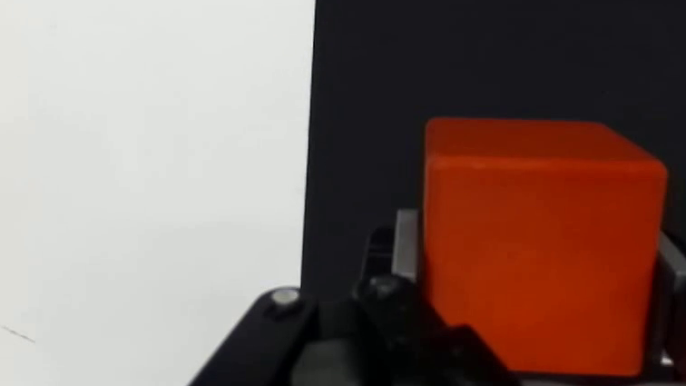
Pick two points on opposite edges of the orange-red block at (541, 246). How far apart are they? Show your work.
Physical span: about 5.2 cm
Edge pixels: (423, 242), (655, 250)
Apparent span = sqrt((655 - 423)^2 + (250 - 242)^2) = 232 px
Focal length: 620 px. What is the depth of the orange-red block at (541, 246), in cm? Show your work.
Distance = focal length * physical span / apparent span = 620 * 5.2 / 232 = 13.9 cm
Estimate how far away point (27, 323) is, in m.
0.35
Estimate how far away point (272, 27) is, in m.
0.30
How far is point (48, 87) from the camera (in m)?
0.32
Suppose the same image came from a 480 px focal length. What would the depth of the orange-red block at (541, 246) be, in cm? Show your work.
Distance = focal length * physical span / apparent span = 480 * 5.2 / 232 = 10.8 cm
